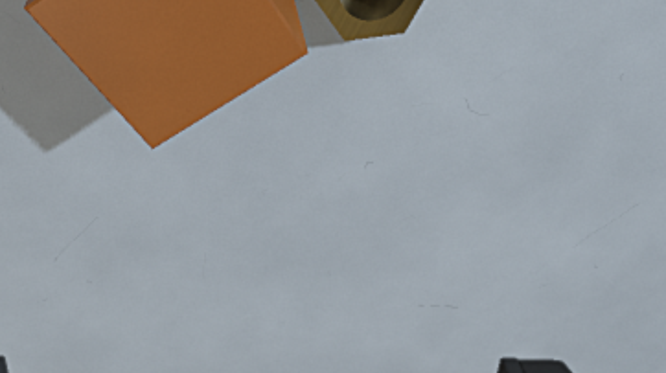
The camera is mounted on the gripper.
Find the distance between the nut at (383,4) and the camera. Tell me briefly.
Close to 24.5 cm.
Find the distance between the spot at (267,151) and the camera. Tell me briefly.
Close to 28.2 cm.
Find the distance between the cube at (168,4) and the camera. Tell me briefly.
Close to 18.9 cm.
